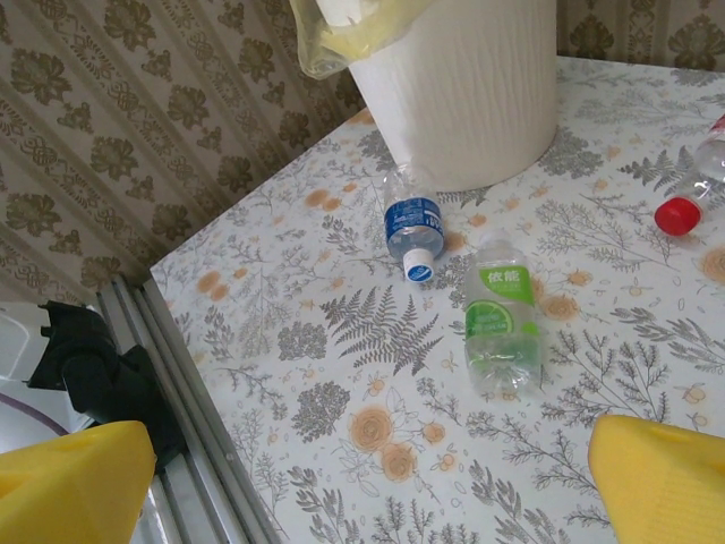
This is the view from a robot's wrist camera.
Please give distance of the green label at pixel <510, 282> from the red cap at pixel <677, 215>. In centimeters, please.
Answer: They're about 15.9 cm apart.
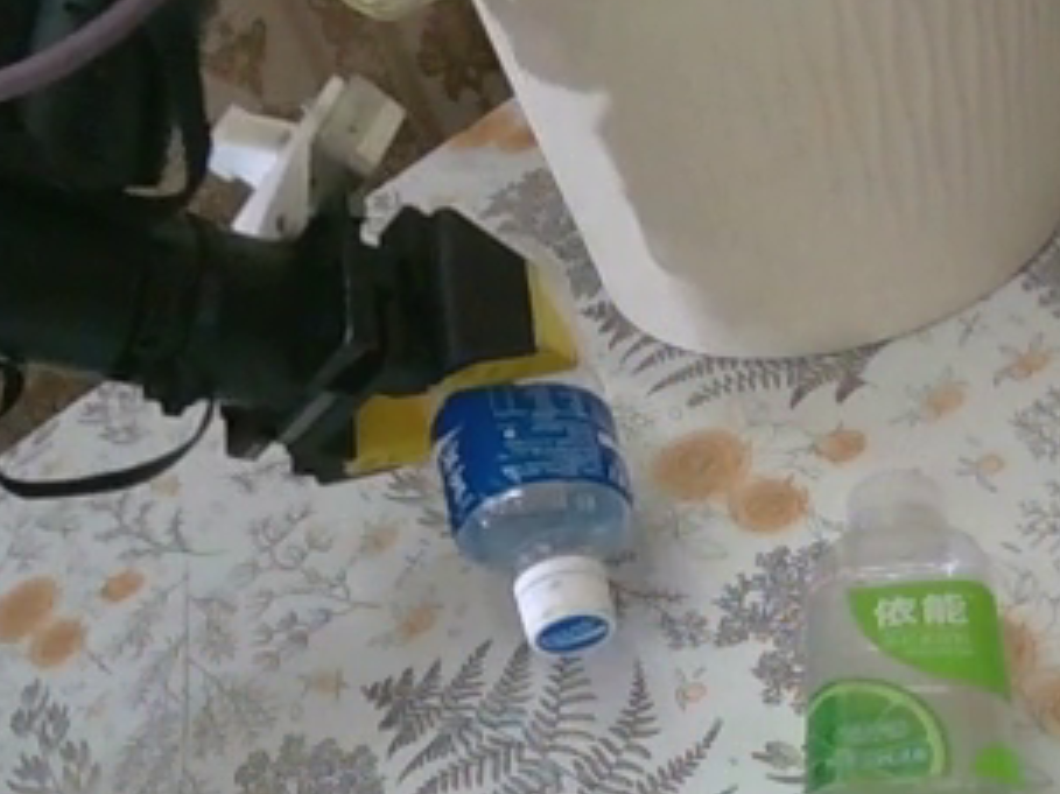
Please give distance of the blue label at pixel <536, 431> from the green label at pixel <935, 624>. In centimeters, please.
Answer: They're about 14.4 cm apart.
